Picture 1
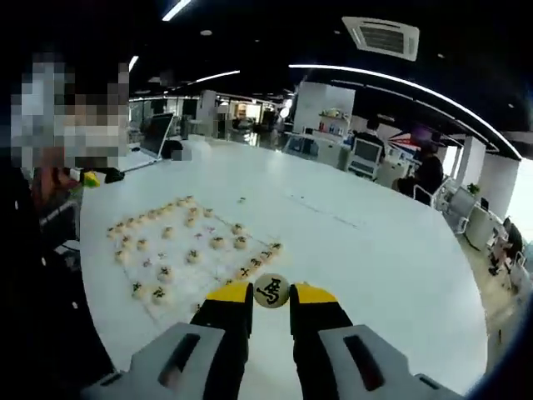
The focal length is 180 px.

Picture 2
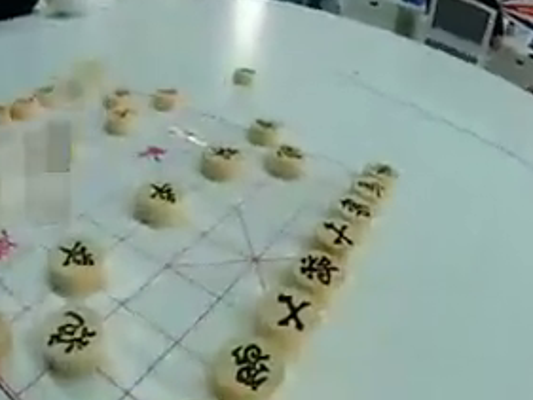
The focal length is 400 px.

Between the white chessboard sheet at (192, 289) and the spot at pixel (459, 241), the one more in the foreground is the white chessboard sheet at (192, 289).
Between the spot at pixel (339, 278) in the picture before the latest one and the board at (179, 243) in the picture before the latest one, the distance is 30 cm.
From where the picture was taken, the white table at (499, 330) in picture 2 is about 18 cm away.
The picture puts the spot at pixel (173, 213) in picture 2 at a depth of 20 cm.
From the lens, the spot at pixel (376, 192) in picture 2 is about 25 cm away.
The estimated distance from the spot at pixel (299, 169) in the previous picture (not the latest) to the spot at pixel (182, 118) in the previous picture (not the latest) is 120 cm.
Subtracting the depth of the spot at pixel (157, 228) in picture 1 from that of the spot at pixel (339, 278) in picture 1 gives -5 cm.
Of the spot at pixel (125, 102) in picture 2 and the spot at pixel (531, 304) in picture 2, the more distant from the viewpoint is the spot at pixel (125, 102) in picture 2.
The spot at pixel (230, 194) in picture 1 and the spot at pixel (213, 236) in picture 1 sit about 20 cm from each other.
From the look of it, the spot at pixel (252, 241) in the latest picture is 21 cm from the camera.
